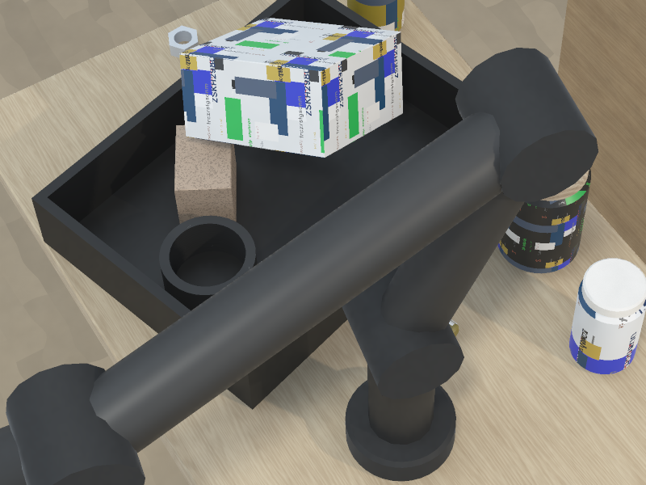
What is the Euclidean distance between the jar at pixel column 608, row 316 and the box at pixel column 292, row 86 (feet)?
The jar at pixel column 608, row 316 and the box at pixel column 292, row 86 are 1.2 feet apart.

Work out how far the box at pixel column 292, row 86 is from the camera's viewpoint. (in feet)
From the viewpoint of this photo, the box at pixel column 292, row 86 is 5.1 feet away.

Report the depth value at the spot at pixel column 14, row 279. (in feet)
From the viewpoint of this photo, the spot at pixel column 14, row 279 is 9.0 feet away.

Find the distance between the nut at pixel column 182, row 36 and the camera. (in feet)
From where the picture was taken, the nut at pixel column 182, row 36 is about 6.0 feet away.

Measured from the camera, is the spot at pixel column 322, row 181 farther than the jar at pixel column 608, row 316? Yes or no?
Yes.

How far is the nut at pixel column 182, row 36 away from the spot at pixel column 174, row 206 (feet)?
distance from the nut at pixel column 182, row 36 to the spot at pixel column 174, row 206 is roughly 0.8 feet

